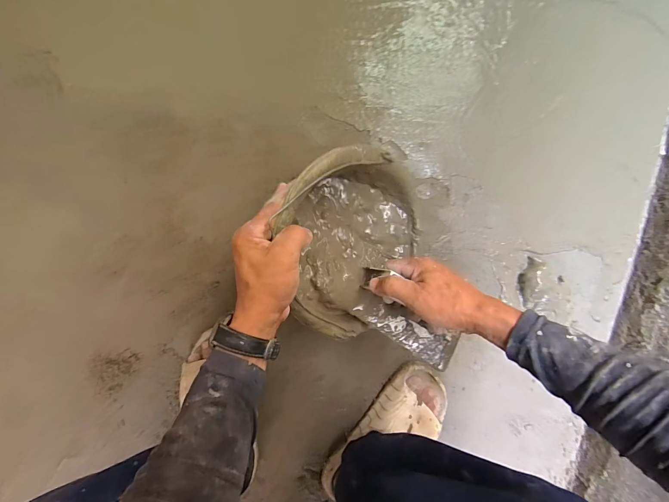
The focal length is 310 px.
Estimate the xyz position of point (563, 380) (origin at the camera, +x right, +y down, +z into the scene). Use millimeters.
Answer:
(215, 121, 291)

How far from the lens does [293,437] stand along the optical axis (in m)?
0.577

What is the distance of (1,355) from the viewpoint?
0.501 metres

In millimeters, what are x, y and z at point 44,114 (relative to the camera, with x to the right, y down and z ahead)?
(-489, -231, 525)

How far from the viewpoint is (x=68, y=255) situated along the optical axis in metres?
0.522

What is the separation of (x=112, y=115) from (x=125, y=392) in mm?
479

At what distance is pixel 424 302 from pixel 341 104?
435 millimetres

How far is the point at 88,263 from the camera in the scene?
0.524 m

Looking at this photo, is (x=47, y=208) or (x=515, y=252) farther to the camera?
(x=515, y=252)

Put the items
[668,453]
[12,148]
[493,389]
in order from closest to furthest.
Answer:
[668,453] → [12,148] → [493,389]

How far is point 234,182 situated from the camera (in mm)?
568

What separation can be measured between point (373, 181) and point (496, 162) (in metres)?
0.325

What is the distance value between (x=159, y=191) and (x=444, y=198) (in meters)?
0.528

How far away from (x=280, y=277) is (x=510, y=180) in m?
0.560

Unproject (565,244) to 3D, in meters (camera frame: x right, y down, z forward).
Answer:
(0.506, -0.014, 0.680)

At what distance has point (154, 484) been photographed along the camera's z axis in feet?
0.807

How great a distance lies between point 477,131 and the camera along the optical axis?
622 millimetres

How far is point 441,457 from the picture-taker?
0.342m

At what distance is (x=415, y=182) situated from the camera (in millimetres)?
618

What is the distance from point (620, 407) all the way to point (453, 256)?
0.371 m

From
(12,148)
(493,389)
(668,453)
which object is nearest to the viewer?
(668,453)

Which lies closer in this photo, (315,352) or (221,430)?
(221,430)

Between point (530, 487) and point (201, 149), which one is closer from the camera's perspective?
point (530, 487)
